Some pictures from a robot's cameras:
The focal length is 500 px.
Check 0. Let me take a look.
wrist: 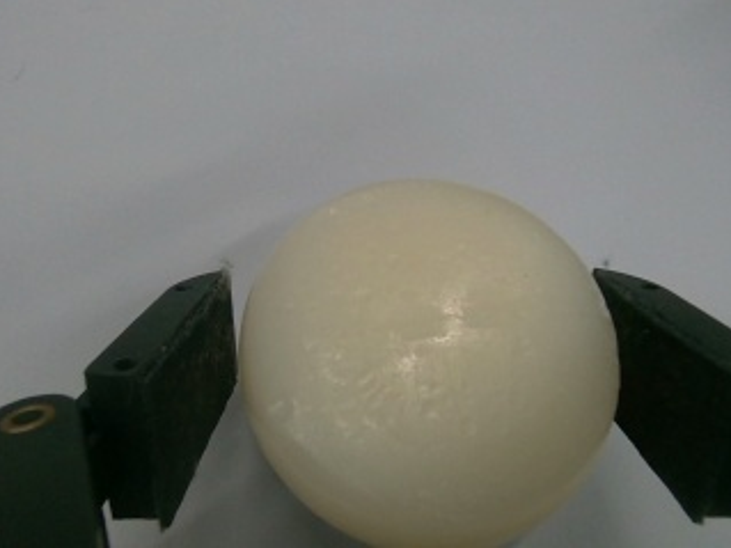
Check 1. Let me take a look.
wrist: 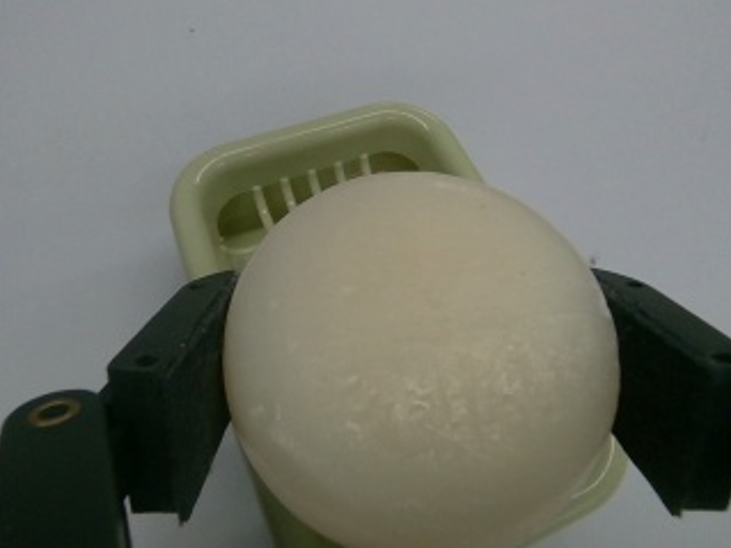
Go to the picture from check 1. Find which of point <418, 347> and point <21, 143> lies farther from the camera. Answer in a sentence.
Point <21, 143> is farther.
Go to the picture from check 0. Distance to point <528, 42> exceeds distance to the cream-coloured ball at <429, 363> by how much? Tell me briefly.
10.5 cm.
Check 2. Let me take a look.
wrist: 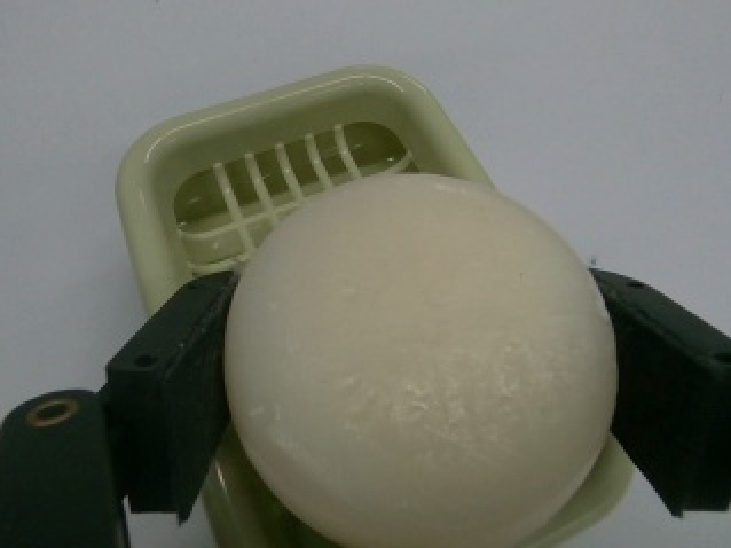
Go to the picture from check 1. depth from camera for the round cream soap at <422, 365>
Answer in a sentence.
Its depth is about 6.9 cm.
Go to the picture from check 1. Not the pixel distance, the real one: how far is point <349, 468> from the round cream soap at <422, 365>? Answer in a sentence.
It's about 1.7 cm.
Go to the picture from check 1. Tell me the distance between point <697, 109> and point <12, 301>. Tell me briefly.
Just about 26.4 cm.
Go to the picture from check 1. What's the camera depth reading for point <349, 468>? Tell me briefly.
Approximately 6.6 cm.
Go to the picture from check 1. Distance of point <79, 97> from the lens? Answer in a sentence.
I'd say 18.4 cm.
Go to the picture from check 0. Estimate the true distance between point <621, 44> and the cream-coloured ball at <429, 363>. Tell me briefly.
About 16.4 cm.
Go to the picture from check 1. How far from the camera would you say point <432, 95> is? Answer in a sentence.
I'd say 19.8 cm.
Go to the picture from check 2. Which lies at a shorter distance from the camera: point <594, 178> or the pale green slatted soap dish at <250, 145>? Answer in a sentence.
That would be the pale green slatted soap dish at <250, 145>.
